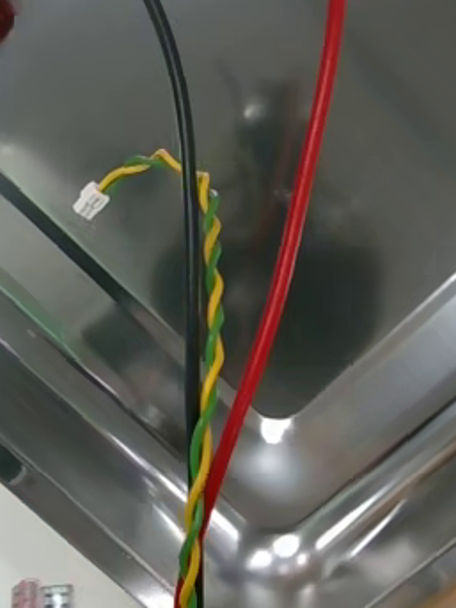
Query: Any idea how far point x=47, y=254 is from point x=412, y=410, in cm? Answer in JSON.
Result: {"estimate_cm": 11.6}
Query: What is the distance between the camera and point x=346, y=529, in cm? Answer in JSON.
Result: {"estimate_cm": 21.0}
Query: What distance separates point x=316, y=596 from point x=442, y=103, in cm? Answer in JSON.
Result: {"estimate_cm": 14.2}
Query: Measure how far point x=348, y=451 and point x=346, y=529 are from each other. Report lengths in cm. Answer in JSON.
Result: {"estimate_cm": 2.4}
